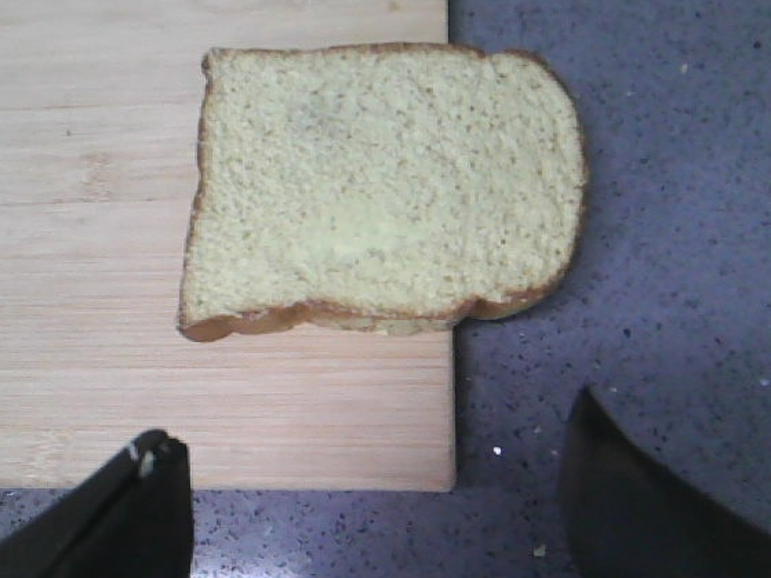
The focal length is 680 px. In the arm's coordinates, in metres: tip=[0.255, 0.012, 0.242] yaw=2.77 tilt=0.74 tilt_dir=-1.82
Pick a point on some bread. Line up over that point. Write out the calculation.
Bread: pixel (392, 186)
Where the gripper would land: (417, 516)
Gap right in the picture ≈ -0.001 m
Gap up in the picture ≈ 0.110 m
Picture right, in the arm's axes = (cos(yaw), sin(yaw)) = (cos(2.77), sin(2.77)) = (-0.932, 0.363)
Picture up, in the arm's axes = (-sin(yaw), cos(yaw)) = (-0.363, -0.932)
Move = gap right × picture right + gap up × picture up = -0.001 × (-0.932, 0.363) + 0.110 × (-0.363, -0.932) = (-0.039, -0.103) m
New position = tip + move = (0.255, 0.012) + (-0.039, -0.103) = (0.216, -0.091) m
Length of the move = √((-0.039)² + (-0.103)²) = 0.110 m
Lined up to begin with (within 0.02 m)? 0.110 ≥ 0.02, so no
